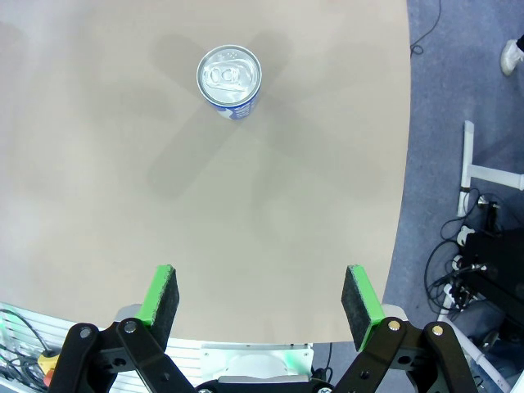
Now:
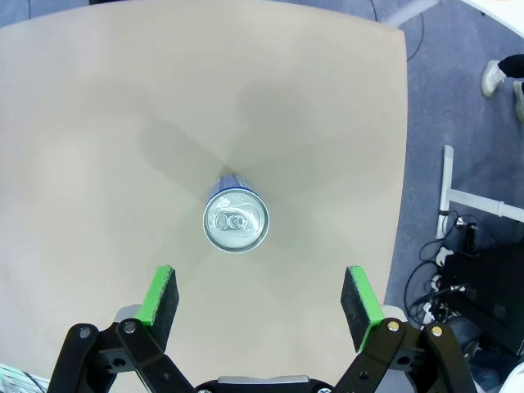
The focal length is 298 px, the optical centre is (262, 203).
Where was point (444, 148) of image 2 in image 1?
[464, 124]
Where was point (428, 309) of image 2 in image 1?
[449, 291]
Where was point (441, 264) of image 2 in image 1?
[462, 243]
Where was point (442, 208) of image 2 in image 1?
[463, 184]
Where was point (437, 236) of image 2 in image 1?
[459, 213]
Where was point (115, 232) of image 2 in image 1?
[120, 137]
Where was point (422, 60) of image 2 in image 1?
[440, 35]
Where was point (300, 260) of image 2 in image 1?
[306, 168]
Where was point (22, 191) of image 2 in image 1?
[37, 107]
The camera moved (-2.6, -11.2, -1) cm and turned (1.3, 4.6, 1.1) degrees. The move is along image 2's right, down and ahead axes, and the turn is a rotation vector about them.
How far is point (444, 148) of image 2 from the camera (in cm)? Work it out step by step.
Same point in image 1: (464, 124)
Lens distortion: too large to triangulate
Depth by eye ≈ 137.5 cm
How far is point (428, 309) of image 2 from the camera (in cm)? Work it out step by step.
Same point in image 1: (449, 291)
Lens distortion: too large to triangulate
Depth by eye ≈ 148.7 cm
